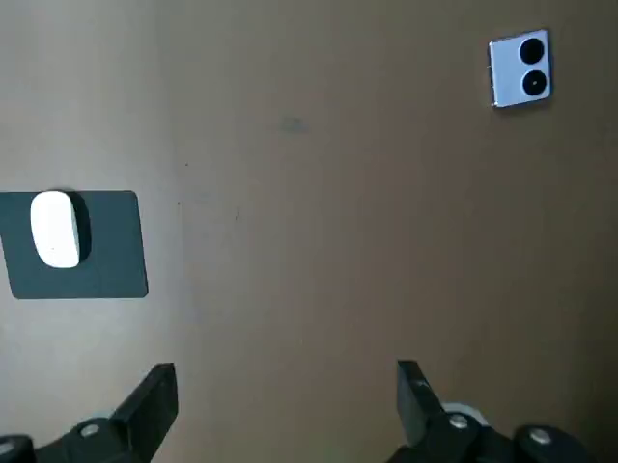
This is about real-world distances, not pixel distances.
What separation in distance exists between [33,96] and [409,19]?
20.45 inches

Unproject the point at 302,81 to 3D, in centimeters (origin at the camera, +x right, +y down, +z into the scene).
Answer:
(-1.0, -20.5, 50.4)

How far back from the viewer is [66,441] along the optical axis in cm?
9.2

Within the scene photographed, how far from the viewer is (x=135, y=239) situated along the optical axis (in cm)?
55.0

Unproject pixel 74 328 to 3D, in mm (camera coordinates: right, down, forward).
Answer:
(-368, 149, 580)

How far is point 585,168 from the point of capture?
52.8 centimetres

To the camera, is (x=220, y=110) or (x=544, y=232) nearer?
(x=220, y=110)

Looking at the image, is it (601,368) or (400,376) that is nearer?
(400,376)

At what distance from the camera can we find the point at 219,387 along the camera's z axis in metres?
0.601

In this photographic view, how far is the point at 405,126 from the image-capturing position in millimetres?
516

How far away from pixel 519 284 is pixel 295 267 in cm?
33.9

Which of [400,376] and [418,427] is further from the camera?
[400,376]

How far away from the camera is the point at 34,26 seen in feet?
1.609

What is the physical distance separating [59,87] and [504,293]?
0.704 metres

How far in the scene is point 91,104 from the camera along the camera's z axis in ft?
1.674

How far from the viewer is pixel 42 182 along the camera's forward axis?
53.3 cm

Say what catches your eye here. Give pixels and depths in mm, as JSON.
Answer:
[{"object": "mouse", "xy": [56, 228], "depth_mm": 531}]

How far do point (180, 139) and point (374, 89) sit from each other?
0.907 feet
